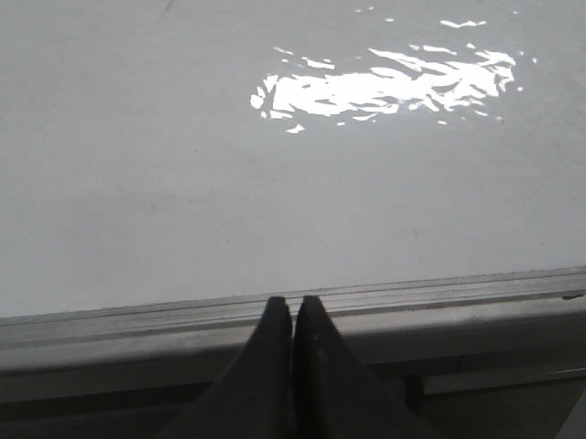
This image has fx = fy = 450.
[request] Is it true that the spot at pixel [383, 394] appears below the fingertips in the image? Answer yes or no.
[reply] yes
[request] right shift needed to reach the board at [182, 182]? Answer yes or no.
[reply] no
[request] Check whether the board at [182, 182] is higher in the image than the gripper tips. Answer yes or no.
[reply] yes
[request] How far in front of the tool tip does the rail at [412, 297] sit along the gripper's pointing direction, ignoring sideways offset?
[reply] 4.9 centimetres
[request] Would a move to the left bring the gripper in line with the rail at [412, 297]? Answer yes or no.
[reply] no
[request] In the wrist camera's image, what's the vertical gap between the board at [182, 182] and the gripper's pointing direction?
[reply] 1.7 centimetres up
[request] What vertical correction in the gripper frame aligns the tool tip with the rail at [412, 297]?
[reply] 2.2 centimetres down
